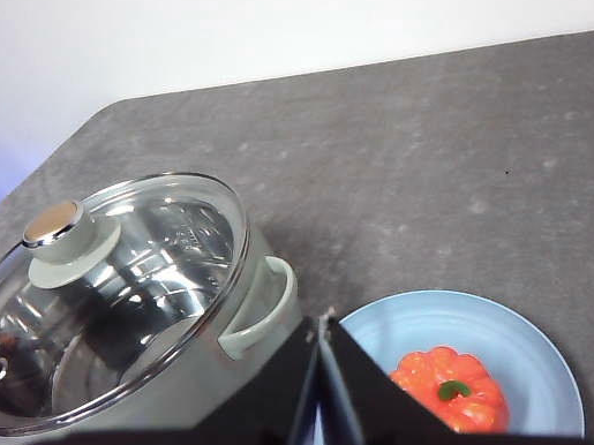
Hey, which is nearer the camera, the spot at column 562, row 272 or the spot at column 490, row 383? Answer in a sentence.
Weighing the spot at column 562, row 272 against the spot at column 490, row 383 for camera distance, the nearer is the spot at column 490, row 383.
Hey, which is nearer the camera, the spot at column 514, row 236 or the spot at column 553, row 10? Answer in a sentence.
Weighing the spot at column 514, row 236 against the spot at column 553, row 10 for camera distance, the nearer is the spot at column 514, row 236.
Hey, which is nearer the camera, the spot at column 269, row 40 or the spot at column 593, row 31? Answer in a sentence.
Weighing the spot at column 269, row 40 against the spot at column 593, row 31 for camera distance, the nearer is the spot at column 593, row 31.
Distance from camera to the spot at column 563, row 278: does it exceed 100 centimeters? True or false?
false
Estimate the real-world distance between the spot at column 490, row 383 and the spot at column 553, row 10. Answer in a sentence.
The straight-line distance between the spot at column 490, row 383 and the spot at column 553, row 10 is 56.0 centimeters.
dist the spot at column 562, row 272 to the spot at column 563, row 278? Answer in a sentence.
The segment joining the spot at column 562, row 272 and the spot at column 563, row 278 has a length of 0.6 centimeters.
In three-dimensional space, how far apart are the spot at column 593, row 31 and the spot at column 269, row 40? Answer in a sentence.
Taking depth into account, the spot at column 593, row 31 and the spot at column 269, row 40 are 47.1 centimeters apart.
